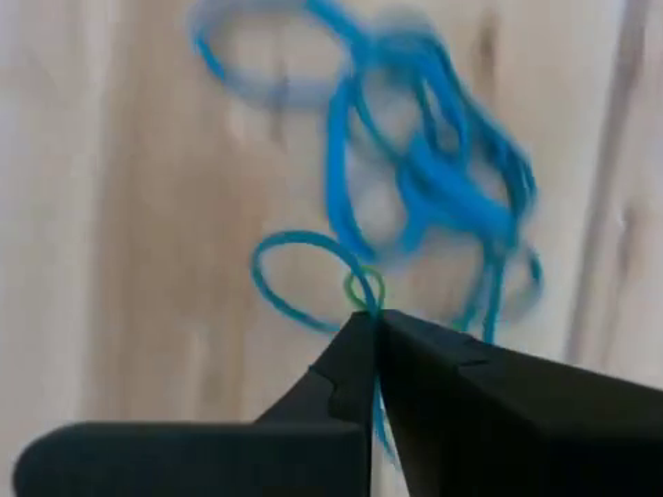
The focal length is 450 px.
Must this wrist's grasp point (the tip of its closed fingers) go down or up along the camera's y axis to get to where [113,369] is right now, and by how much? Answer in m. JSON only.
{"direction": "down", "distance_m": 0.020}

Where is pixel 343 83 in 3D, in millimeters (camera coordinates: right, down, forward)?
(4, -55, 149)

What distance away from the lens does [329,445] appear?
36 mm

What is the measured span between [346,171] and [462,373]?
0.100m

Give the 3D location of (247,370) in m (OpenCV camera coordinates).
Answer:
(-0.028, 0.042, 0.152)

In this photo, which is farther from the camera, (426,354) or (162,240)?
(162,240)

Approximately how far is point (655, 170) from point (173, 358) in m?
0.189

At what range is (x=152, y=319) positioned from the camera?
146 millimetres

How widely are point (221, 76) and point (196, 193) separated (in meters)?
0.038

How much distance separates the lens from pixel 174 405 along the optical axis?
149mm

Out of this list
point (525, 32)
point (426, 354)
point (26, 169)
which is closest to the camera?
point (426, 354)

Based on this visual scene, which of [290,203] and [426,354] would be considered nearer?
[426,354]

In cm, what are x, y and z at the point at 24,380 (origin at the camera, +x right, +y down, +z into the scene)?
(-9.8, 4.2, 14.1)

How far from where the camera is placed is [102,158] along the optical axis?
0.457 ft

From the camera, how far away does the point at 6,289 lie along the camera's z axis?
0.453 ft

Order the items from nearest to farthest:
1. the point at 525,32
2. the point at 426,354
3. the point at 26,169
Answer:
the point at 426,354 → the point at 26,169 → the point at 525,32

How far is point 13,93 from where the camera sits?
0.440 feet

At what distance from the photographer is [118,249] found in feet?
0.467

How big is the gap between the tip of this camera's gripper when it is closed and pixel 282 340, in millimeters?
53

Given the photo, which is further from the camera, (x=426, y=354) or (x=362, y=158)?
(x=362, y=158)

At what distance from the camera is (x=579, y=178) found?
0.539ft

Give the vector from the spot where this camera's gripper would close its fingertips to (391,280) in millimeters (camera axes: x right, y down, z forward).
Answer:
(11, -8, 48)

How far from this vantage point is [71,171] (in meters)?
0.138

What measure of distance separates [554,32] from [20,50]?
176 mm

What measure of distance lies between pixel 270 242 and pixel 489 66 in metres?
0.098

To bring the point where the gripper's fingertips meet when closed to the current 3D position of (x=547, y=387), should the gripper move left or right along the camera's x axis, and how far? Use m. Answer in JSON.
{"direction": "right", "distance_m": 0.016}

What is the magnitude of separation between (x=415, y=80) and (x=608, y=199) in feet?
0.283
